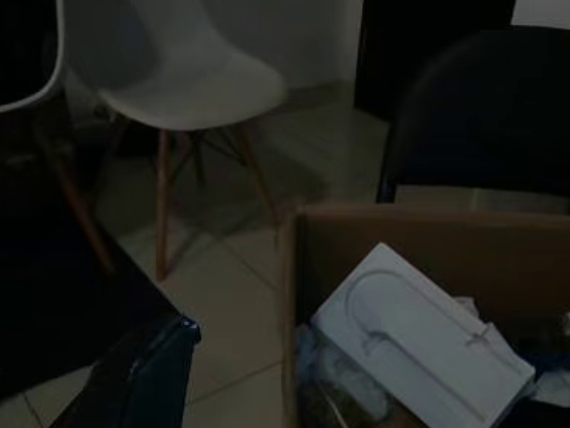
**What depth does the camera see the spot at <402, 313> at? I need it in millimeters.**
The spot at <402, 313> sits about 566 mm away.

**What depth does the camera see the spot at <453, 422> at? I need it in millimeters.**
The spot at <453, 422> sits about 523 mm away.

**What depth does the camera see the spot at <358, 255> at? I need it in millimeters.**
The spot at <358, 255> sits about 620 mm away.

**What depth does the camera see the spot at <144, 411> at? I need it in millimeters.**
The spot at <144, 411> sits about 84 mm away.

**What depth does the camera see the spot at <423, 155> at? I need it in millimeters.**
The spot at <423, 155> sits about 688 mm away.

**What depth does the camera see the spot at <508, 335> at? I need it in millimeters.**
The spot at <508, 335> sits about 650 mm away.

